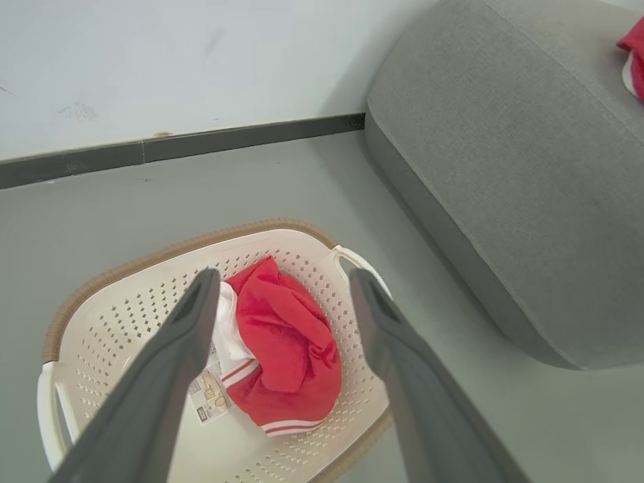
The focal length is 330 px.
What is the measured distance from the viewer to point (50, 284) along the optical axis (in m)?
0.345

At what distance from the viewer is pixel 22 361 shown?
0.302 metres

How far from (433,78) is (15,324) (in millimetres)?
603

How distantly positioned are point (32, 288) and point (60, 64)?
0.822 feet

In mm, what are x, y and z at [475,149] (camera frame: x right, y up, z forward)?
(207, 124, 456)

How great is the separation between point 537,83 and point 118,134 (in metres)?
0.544

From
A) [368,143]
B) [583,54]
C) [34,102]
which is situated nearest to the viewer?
[34,102]

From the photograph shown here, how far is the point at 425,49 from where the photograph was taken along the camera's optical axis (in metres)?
0.474

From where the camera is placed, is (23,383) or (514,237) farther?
(514,237)

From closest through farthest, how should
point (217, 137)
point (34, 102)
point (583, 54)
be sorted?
1. point (34, 102)
2. point (583, 54)
3. point (217, 137)

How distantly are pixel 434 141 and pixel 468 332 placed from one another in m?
0.313

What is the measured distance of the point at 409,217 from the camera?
2.109 feet

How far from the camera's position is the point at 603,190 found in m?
0.373

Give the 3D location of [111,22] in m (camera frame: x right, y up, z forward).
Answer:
(-0.221, 0.231, 0.312)

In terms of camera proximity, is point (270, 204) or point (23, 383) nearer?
point (23, 383)

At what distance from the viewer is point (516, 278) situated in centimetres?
47.1

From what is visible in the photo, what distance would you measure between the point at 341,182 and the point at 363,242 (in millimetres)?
129

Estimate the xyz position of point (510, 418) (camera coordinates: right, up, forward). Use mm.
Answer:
(282, -264, 514)

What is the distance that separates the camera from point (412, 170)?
551 mm

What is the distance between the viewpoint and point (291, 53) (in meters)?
0.472

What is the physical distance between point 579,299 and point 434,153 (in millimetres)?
262

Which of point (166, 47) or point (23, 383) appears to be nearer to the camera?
point (23, 383)

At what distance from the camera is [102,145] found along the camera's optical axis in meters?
0.436
